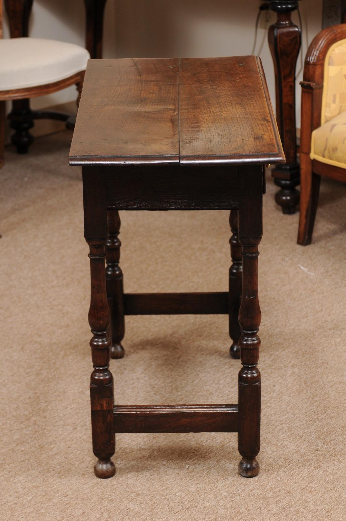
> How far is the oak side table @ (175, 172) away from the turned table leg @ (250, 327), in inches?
About 15.2 in apart.
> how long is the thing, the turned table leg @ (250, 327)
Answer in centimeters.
Roughly 67.9 cm at its longest.
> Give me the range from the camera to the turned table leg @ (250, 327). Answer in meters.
Somewhere near 2.176 m.
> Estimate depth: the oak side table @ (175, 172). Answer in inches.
81.1 in or so.
